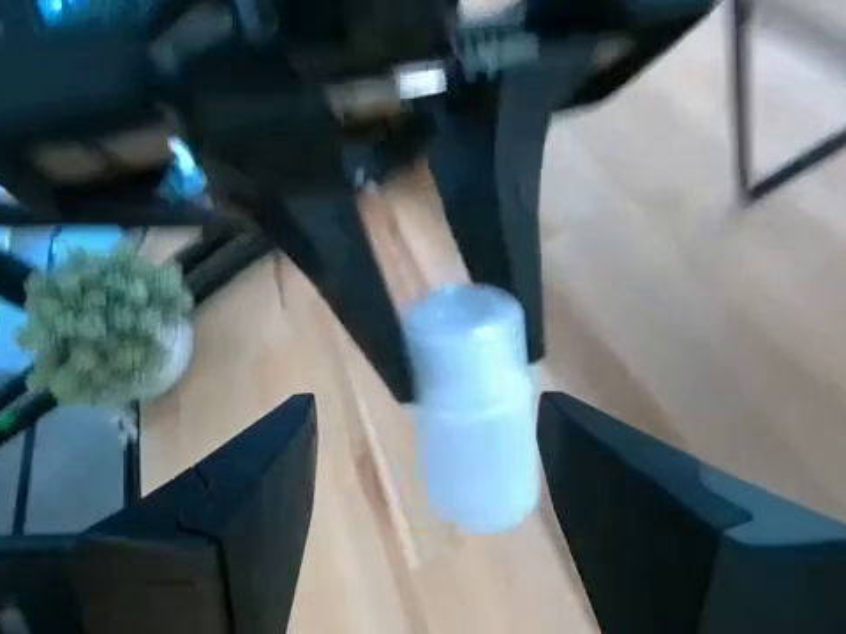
Current distance from fingertips to the white bottle @ (487, 353)?
The gap is 2.7 cm.
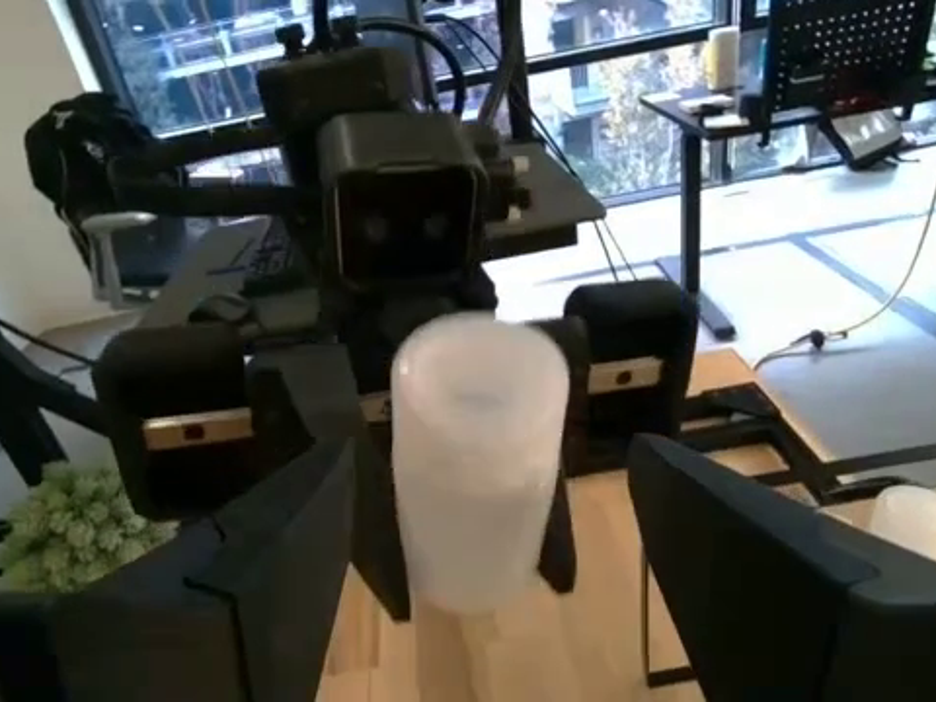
Current distance from fingertips to the white bottle @ (480, 373)?
The gap is 1.6 cm.
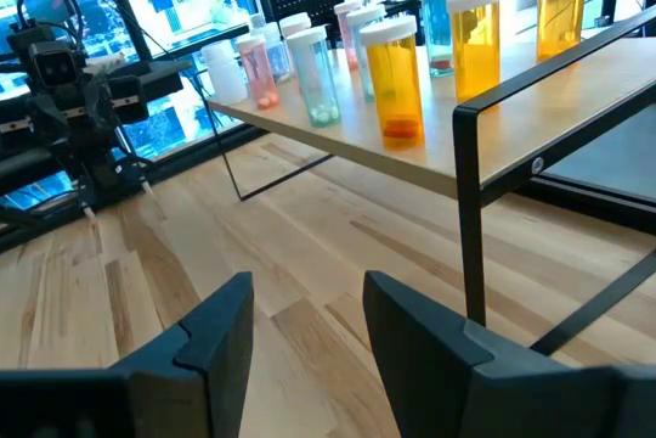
Current distance from fingertips to the white cap @ (386, 31)?
The gap is 13.8 cm.
